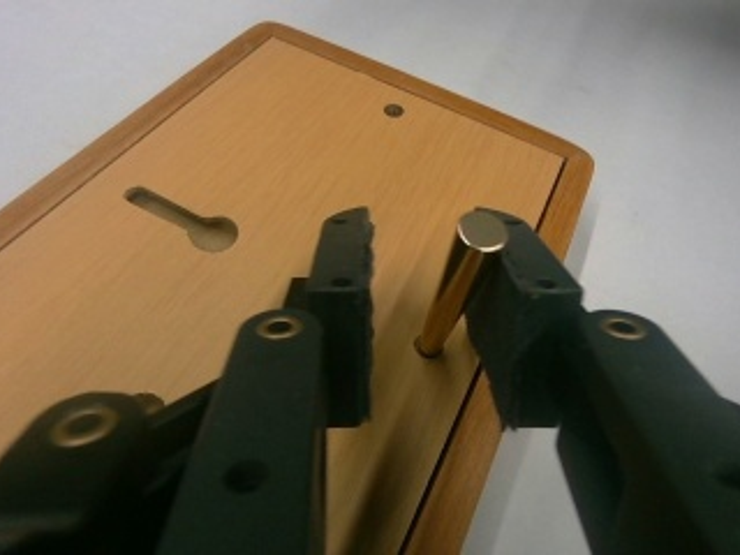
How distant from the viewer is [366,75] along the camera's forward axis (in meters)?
0.16

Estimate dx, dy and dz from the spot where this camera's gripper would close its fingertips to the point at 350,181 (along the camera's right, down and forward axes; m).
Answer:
(-0.014, -0.021, 0.029)

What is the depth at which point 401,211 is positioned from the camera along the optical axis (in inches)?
5.23

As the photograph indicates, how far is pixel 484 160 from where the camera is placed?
14.7 cm

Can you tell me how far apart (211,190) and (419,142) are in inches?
2.40

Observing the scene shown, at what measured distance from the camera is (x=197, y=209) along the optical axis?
0.13 meters

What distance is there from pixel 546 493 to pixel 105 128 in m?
0.17

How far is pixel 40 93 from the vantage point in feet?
0.57

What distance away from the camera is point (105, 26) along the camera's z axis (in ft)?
0.65

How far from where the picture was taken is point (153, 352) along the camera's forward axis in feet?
0.34

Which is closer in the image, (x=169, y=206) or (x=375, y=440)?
(x=375, y=440)

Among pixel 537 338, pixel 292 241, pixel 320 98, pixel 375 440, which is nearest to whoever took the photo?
pixel 537 338

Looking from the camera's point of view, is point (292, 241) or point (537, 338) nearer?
point (537, 338)

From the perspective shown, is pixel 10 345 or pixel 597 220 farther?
pixel 597 220

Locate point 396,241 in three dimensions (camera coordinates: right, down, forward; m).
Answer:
(0.007, -0.009, 0.125)

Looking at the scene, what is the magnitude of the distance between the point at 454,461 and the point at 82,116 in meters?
0.16

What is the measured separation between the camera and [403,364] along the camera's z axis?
0.345 ft

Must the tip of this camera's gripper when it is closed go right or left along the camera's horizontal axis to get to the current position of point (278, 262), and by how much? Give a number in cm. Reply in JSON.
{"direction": "left", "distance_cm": 3.0}

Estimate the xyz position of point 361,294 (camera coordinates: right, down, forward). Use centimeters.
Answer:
(-0.1, 0.3, 7.9)

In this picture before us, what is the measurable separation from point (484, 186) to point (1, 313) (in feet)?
0.39

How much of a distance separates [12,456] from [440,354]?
75 millimetres

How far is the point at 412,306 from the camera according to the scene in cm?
11.1

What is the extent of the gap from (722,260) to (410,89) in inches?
4.64

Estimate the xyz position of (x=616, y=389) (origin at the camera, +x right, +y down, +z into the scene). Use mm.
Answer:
(31, 14, 61)

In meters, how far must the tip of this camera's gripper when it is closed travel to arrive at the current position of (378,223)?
0.03

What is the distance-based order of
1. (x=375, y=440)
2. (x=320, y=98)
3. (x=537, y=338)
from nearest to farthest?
(x=537, y=338) → (x=375, y=440) → (x=320, y=98)

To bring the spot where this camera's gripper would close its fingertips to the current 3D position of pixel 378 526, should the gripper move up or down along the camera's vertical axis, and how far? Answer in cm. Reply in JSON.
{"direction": "down", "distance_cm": 5.3}
